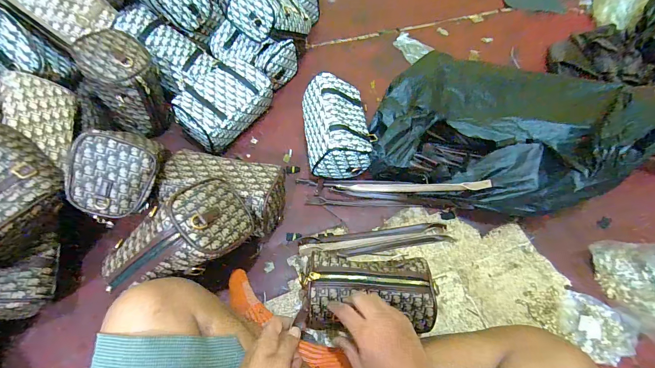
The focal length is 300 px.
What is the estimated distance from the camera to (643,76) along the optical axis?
3.129ft

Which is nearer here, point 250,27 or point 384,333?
point 384,333

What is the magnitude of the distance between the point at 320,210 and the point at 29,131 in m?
0.57

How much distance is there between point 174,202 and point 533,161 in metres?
0.64

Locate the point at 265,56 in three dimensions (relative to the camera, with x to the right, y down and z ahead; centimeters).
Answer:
(-17.0, -35.1, 82.4)

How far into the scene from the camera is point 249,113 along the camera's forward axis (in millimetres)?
750

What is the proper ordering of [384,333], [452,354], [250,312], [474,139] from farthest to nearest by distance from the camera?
[474,139] → [250,312] → [452,354] → [384,333]

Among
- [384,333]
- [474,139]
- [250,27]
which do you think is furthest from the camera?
[250,27]

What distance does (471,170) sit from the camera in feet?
2.06

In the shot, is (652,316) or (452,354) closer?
(452,354)

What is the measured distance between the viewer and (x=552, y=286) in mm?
615

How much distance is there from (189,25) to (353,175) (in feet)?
2.01

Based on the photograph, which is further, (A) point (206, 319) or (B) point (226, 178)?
(B) point (226, 178)

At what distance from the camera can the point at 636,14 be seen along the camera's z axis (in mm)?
1093

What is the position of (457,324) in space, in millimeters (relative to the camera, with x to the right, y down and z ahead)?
(252, 272, 572)

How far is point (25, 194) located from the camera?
0.46 m

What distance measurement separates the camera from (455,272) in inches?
24.66

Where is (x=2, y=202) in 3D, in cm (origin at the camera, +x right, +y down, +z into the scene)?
(-48.8, 2.9, 44.9)

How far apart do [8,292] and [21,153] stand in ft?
0.72

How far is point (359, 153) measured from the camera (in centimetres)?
64.5

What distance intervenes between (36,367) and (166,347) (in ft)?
1.25

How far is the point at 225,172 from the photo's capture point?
571 mm

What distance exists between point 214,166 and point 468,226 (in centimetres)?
57.0
